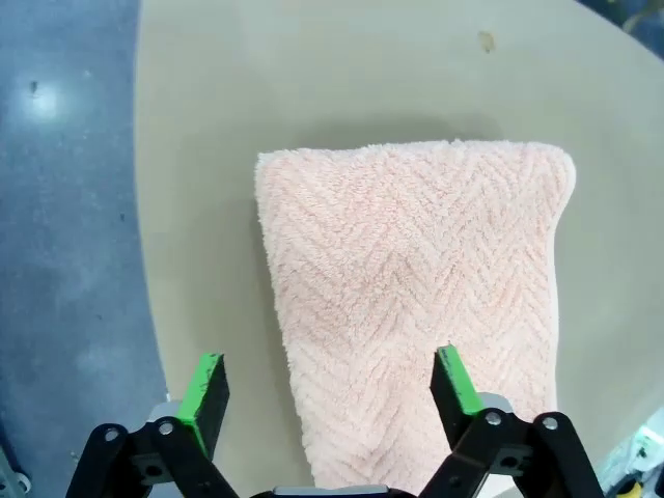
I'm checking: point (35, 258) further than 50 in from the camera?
no
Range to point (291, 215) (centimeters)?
17.7 cm
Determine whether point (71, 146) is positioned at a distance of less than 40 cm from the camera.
no
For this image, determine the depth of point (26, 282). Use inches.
32.4 in
